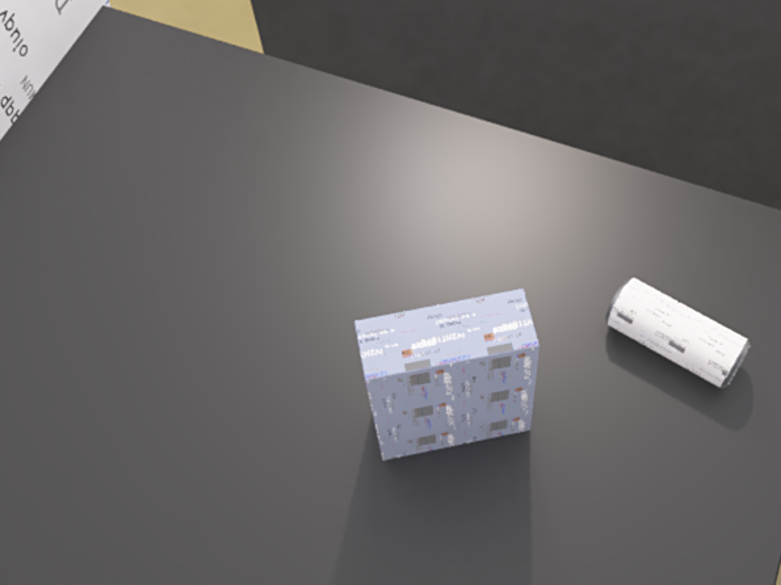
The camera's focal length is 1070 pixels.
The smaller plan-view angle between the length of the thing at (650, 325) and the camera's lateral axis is 36°.
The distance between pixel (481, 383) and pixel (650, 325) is 209 millimetres.
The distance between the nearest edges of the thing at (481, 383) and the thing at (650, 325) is 103 millimetres.
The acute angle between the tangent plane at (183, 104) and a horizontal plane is 0°.
